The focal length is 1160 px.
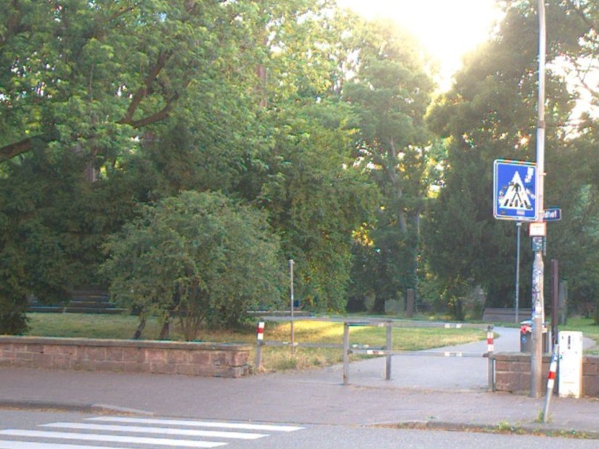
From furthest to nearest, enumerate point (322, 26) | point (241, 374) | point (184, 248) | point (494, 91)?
point (494, 91) > point (322, 26) > point (184, 248) > point (241, 374)

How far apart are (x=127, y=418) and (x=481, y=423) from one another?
4.40 metres

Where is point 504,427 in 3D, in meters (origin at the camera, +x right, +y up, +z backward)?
(2.45, -2.32, -13.70)

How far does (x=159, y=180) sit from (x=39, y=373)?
5096 millimetres

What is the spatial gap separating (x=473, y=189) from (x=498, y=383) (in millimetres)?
43123

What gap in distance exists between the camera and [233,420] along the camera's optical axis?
570 inches

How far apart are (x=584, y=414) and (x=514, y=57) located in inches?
811

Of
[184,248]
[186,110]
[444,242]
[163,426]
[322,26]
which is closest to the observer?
[163,426]

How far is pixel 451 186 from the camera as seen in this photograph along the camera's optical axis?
202 ft

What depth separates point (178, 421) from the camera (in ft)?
46.8

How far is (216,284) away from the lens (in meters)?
20.9

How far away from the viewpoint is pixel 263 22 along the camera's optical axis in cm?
2156

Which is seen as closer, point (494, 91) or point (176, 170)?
point (176, 170)

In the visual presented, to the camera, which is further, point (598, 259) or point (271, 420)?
point (598, 259)

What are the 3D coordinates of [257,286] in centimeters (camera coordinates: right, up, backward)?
(-76, -107, -2137)

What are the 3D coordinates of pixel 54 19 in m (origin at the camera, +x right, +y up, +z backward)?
(-5.16, 4.11, -25.48)

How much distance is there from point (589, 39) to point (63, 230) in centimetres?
1660

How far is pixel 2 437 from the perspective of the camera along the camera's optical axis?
1258 centimetres

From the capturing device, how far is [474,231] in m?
58.8

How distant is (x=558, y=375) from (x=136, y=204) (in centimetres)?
967

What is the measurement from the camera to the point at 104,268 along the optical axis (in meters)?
23.1

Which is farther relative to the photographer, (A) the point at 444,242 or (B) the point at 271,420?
(A) the point at 444,242

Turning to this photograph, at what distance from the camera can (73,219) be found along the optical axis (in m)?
23.6
